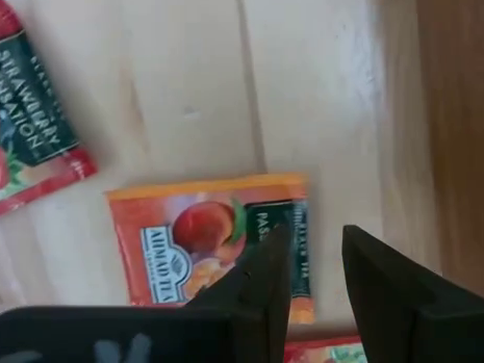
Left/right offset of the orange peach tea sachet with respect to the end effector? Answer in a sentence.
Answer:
With respect to the gripper tips, the lateral displacement of the orange peach tea sachet is 47 mm left.
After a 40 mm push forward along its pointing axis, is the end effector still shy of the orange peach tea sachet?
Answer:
no
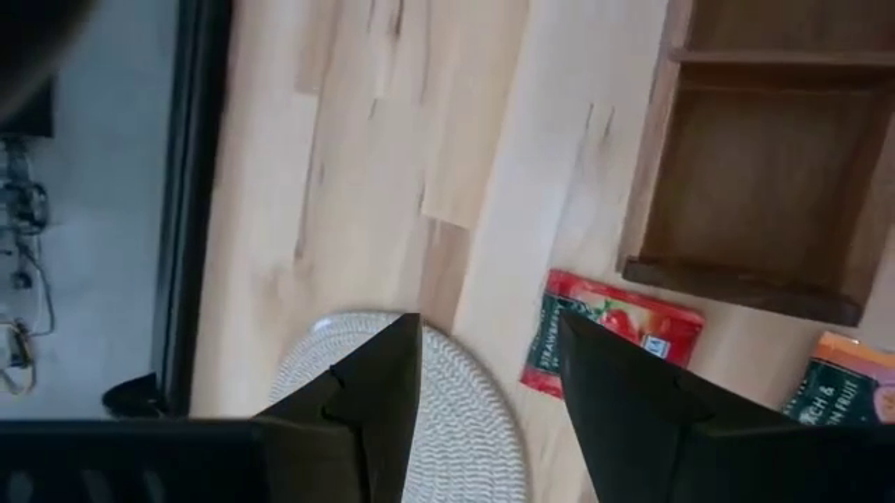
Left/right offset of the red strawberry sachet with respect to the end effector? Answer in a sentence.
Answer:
With respect to the gripper tips, the lateral displacement of the red strawberry sachet is 89 mm right.
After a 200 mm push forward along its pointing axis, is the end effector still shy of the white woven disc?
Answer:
no
